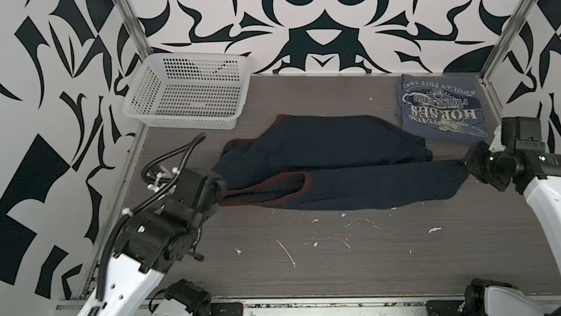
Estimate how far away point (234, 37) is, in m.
1.166
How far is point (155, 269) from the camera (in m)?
0.464
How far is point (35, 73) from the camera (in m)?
0.725
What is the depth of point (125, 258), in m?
0.461
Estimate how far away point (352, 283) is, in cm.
81.6
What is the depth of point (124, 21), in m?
1.072
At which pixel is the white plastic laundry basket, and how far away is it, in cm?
(178, 89), 118.8 cm
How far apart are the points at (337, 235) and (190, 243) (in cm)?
44.9
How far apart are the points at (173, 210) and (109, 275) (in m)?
0.113
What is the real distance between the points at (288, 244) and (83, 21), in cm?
76.8
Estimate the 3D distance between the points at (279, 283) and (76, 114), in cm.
63.9
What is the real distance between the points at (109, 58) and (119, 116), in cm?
16.9
